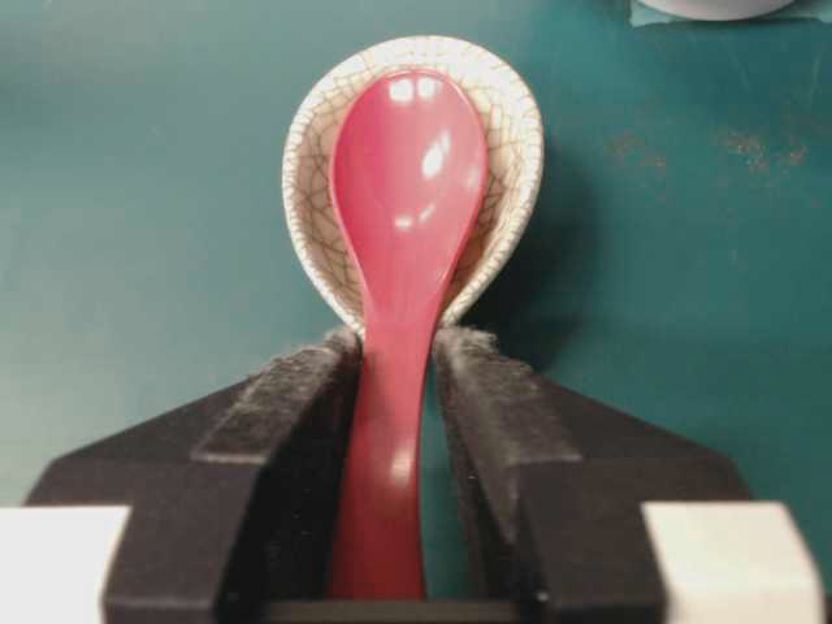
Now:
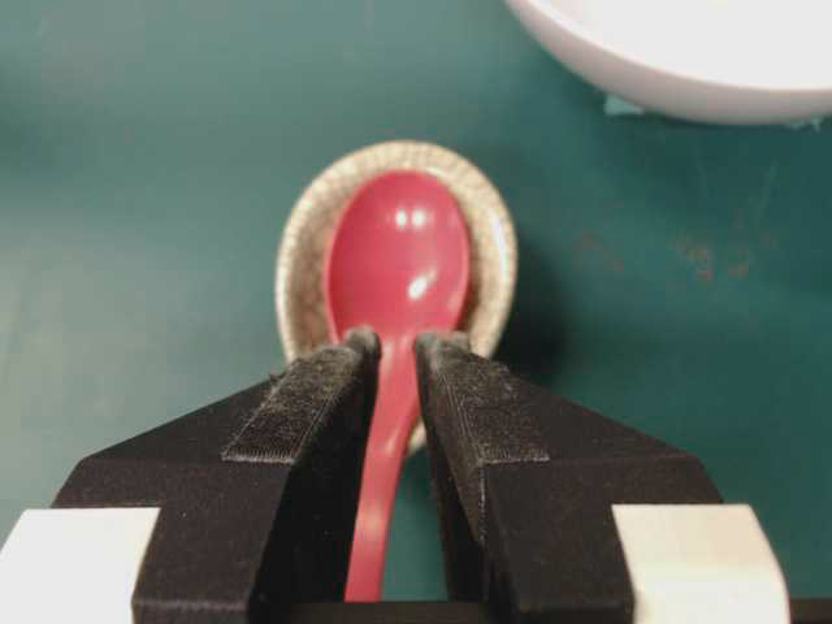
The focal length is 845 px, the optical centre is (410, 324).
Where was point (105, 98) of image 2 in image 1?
[109, 48]
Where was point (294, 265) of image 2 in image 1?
[300, 162]
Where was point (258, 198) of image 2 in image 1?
[264, 126]
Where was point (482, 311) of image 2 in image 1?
[508, 195]
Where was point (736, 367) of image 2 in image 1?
[800, 254]
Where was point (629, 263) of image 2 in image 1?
[669, 160]
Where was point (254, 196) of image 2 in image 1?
[260, 126]
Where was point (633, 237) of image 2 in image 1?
[671, 135]
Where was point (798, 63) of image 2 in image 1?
out of view
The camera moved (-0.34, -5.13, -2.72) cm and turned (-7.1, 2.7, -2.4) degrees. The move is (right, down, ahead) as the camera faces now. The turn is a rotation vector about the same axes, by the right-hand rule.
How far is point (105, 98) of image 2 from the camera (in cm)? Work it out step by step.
In image 1: (109, 48)
Lens distortion: small
With the camera's turn undone = (109, 48) rotated by (7.1, -2.7, 2.4) degrees = (61, -94)
Disparity in y = -94 - 98 = -192 px
Pixels from centre = -94 - 324 = -418 px
Depth = (focal length × move down - pixels from centre × move ahead) / disparity = (845 × (-5.13) - (-418) × (-2.72)) / (-192) = (-4334.85 - 1136.96) / (-192) = -5471.81 / (-192) = 28.5 cm
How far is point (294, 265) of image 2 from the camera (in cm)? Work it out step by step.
In image 1: (300, 162)
Lens distortion: small
With the camera's turn undone = (300, 162) rotated by (7.1, -2.7, 2.4) degrees = (264, 43)
Disparity in y = 43 - 265 = -222 px
Pixels from centre = 43 - 324 = -281 px
Depth = (focal length × move down - pixels from centre × move ahead) / disparity = (845 × (-5.13) - (-281) × (-2.72)) / (-222) = (-4334.85 - 764.32) / (-222) = -5099.17 / (-222) = 23.0 cm
